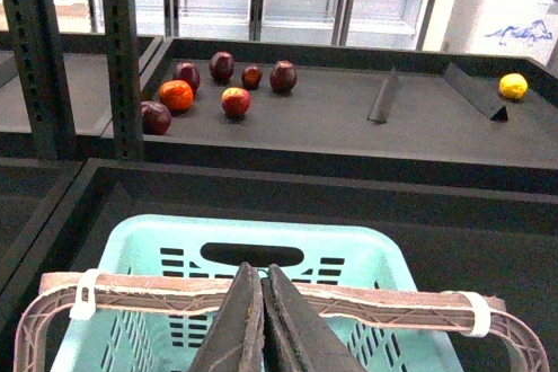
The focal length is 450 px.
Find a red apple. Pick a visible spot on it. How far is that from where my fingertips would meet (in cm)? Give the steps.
Where the fingertips would meet: at (256, 277), depth ≈ 10.2 cm
Red apple: at (236, 98), depth ≈ 117.2 cm
Ahead = object depth - fingertip depth = 117.2 - 10.2 = 107.0 cm
Right of the fingertips ≈ 4.1 cm
Down from the fingertips ≈ -23.9 cm
Total distance = √(ahead² + right² + down²) = √(107.0² + 4.1² + (-23.9)²) = 109.7 cm
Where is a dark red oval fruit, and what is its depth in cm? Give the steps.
Pixel: (221, 63)
Edges: (222, 52), (222, 82)
Span in the image = 82 - 52 = 30 px
True span ≈ 9.6 cm
Depth = focal length × true span / span in the image = 450 × 9.6 / 30 = 144.0 cm
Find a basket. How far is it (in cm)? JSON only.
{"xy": [121, 362], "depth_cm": 40.1}
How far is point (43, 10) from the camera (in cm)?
70.0
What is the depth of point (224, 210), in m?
0.789
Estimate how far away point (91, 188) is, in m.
0.748
